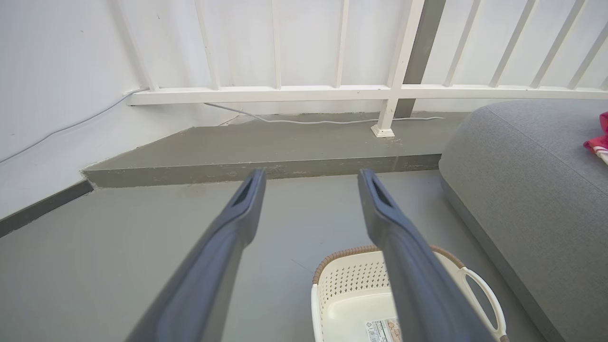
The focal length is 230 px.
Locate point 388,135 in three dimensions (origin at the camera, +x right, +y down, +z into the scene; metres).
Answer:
(0.324, -0.106, 0.887)

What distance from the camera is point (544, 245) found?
0.387 m

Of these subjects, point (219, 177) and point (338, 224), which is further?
point (219, 177)

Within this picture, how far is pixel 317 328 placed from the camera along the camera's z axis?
0.321 meters

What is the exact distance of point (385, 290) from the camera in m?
0.504

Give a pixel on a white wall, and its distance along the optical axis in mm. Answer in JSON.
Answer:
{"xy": [57, 94], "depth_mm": 559}

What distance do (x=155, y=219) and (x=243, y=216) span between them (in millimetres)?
712

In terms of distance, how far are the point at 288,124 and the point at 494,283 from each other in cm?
80.1

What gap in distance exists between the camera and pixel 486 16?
2.851 feet

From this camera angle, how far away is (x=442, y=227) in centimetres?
65.3

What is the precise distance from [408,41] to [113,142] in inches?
38.53

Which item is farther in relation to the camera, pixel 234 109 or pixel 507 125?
pixel 234 109

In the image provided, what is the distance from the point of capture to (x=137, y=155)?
75.7 cm

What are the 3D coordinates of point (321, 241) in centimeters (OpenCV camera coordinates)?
(4.6, 21.0, 61.6)

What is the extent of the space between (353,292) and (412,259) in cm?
50.6

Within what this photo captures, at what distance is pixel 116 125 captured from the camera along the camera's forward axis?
2.306 ft

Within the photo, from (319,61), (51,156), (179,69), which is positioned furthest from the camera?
(319,61)

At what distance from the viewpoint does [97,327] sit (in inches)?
17.20
